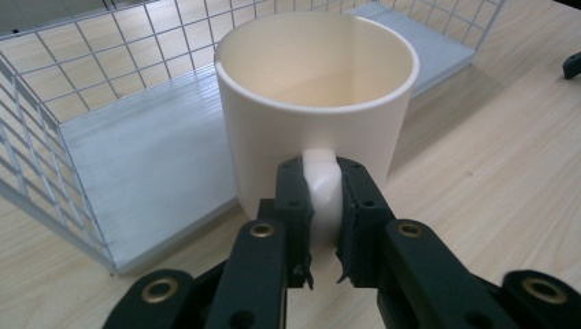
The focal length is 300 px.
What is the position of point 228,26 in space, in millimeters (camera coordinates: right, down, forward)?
(-80, -177, 379)

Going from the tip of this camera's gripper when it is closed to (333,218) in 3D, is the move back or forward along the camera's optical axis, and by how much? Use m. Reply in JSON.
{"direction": "back", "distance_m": 0.025}

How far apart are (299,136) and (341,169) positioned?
1.8 cm

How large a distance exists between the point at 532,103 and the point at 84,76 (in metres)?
0.465

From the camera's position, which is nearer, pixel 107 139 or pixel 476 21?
pixel 107 139

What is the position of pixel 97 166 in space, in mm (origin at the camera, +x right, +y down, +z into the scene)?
(-143, 1, 220)

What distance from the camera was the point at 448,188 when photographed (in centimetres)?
23.4

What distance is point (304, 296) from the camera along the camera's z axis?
182mm

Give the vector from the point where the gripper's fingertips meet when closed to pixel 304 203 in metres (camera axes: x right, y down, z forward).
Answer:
(-0.006, 0.003, -0.036)

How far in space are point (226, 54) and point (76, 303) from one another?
0.170m

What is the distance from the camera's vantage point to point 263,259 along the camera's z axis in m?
0.062

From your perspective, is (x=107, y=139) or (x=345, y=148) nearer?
(x=345, y=148)

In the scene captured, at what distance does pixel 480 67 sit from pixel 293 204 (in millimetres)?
358

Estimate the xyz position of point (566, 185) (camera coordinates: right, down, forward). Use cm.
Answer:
(22.1, 1.7, 23.7)

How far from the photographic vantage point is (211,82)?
0.284 m

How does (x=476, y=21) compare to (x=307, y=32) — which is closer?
(x=307, y=32)

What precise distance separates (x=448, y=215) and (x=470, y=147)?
8.0 centimetres

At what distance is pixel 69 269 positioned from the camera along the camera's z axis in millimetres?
187

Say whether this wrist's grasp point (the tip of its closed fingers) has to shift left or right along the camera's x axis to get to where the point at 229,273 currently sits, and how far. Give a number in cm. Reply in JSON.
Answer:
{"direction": "left", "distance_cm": 2.2}

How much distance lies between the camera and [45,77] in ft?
1.011

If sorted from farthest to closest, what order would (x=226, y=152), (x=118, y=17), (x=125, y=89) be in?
(x=118, y=17) → (x=125, y=89) → (x=226, y=152)

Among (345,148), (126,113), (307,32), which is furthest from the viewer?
(126,113)

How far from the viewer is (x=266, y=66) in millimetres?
180

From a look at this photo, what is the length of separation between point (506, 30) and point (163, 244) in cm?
47.9

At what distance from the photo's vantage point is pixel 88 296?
178 mm

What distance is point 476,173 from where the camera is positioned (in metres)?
0.243

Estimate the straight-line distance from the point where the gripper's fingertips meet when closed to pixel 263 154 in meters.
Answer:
0.024
